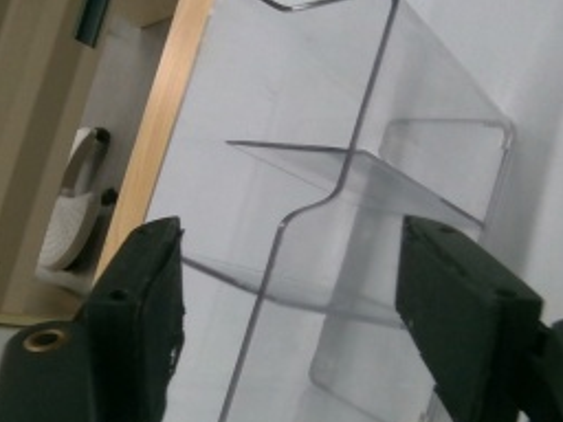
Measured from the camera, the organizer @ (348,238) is 12.4 centimeters away.
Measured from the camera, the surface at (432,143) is 14.6 centimeters away.
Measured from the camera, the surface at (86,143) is 194.6 centimeters away.
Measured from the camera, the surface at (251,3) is 15.2 centimeters away.
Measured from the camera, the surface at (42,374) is 5.7 centimeters away.
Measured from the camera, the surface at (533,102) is 18.3 centimeters away.
